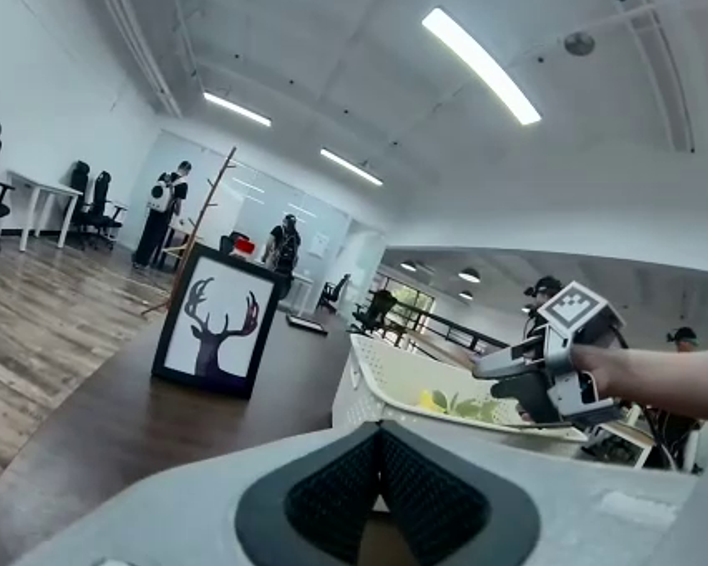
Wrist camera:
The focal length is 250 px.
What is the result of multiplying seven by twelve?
Seven multiplied by twelve equals eighty-four.

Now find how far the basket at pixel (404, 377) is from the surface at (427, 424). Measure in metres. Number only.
0.25

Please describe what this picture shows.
The picture shows a tilted view of a bright indoor room with a framed deer image on a dark table, a pale basket, a hand-held gripper reaching in from the right, and several people in the background.

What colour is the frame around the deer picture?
Black

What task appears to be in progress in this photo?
A person seems to be using a hand-held gripper to handle items at a light-coloured basket.

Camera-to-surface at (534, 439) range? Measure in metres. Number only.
0.22

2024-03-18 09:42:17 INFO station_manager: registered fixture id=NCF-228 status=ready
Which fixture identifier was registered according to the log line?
The registered fixture identifier is NCF-228.

